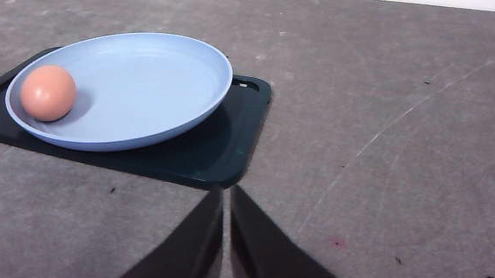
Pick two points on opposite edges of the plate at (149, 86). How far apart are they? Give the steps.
Real size ≈ 18.9 cm
Opposite edges: (7, 109), (231, 74)
Apparent size = √((231 - 7)² + (109 - 74)²) = 227 px
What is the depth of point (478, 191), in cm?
29.8
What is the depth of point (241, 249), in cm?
8.9
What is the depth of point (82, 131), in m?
0.333
